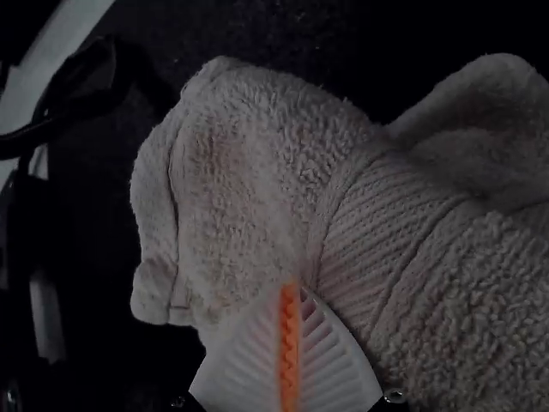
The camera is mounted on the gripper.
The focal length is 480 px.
Operator: For this image, is the black mat @ <274, 27> less than 10 cm away from the camera?
a) No
b) Yes
Robot: a)
Operator: what depth is the spot at pixel <48, 49> at
a) 12.0 cm
b) 25.2 cm
c) 52.6 cm
Robot: c)
Operator: does the spot at pixel <112, 127> exceed 60 cm in distance from the camera
a) Yes
b) No
Robot: b)
Operator: Of the spot at pixel <329, 19> and the spot at pixel <170, 73>, which is a longer way from the camera?
a) the spot at pixel <329, 19>
b) the spot at pixel <170, 73>
Robot: b)
Operator: How much distance separates the camera from the spot at pixel <505, 64>?
a) 11.4 cm
b) 7.1 cm
Robot: a)
Operator: Camera-to-spot at pixel <133, 114> range?
a) 28.0 cm
b) 11.2 cm
c) 17.7 cm
Robot: a)
